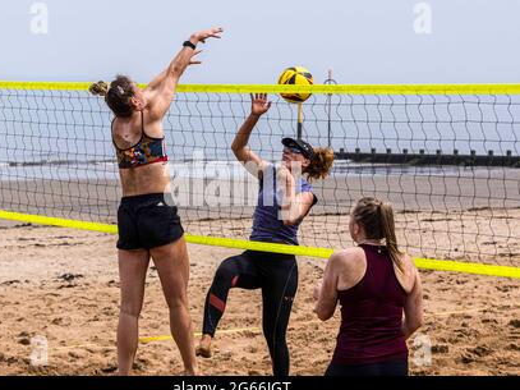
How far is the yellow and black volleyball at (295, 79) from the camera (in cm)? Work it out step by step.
Endpoints: (296, 66), (296, 103)
Actual size: about 25.0 cm
Size in pixels = 103 - 66 = 37 px
Focal length: about 1610 px
Distance from the camera = focal length * actual size / size in pixels = 1610 * 25.0 / 37 = 1087.8 cm
